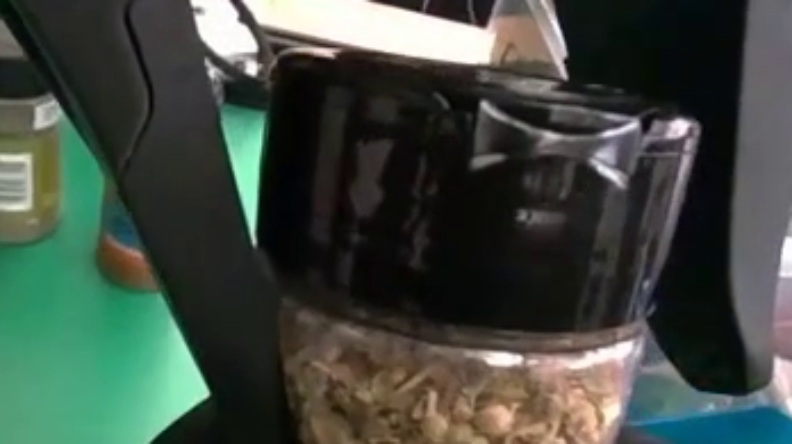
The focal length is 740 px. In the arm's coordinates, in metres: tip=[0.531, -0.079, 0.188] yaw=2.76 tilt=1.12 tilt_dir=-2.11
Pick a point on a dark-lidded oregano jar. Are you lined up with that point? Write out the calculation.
Dark-lidded oregano jar: pixel (463, 358)
Going straight down, the gripper lands: below the image
Error right in the image ~ -0.011 m
Error up in the image ~ -0.021 m (as if seen from straight overhead; perspective puts the point's pixel above the landing spot)
Image right, in the arm's axes = (cos(yaw), sin(yaw)) = (cos(2.76), sin(2.76)) = (-0.928, 0.372)
Image up, in the arm's axes = (-sin(yaw), cos(yaw)) = (-0.372, -0.928)
Move = error right * image right + error up * image up = -0.011 * (-0.928, 0.372) + (-0.021) * (-0.372, -0.928) = (0.018, 0.015) m
Goal = tip + move = (0.531, -0.079) + (0.018, 0.015) = (0.549, -0.064) m
Distance to move = sqrt(0.018**2 + 0.015**2) = 0.023 m
Lined up (within 0.02 m)? 0.023 >= 0.02, so no
